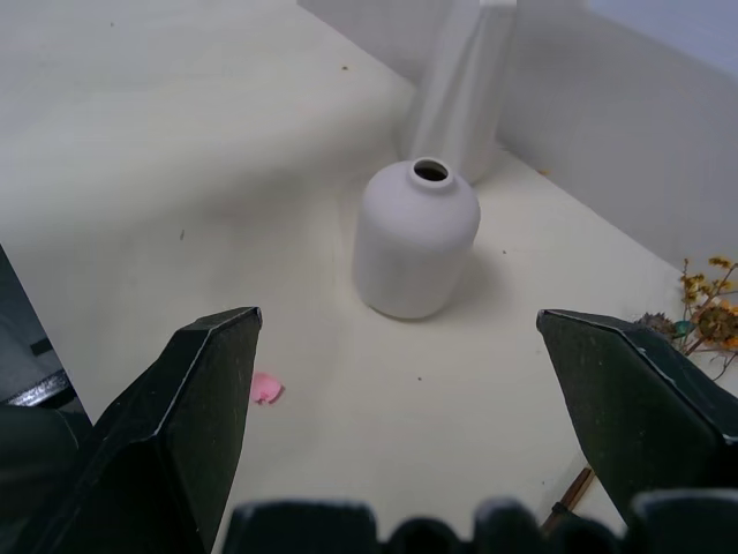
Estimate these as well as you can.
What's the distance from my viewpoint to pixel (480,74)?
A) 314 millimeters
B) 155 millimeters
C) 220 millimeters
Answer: A) 314 millimeters
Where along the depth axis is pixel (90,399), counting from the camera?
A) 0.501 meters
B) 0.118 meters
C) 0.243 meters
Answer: C) 0.243 meters
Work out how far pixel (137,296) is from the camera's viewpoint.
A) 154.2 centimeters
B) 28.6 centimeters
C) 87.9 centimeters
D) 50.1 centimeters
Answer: B) 28.6 centimeters
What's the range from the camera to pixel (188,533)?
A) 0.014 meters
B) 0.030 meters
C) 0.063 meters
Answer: C) 0.063 meters
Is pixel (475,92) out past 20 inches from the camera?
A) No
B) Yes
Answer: A) No
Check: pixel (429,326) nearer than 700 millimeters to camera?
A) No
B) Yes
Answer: B) Yes
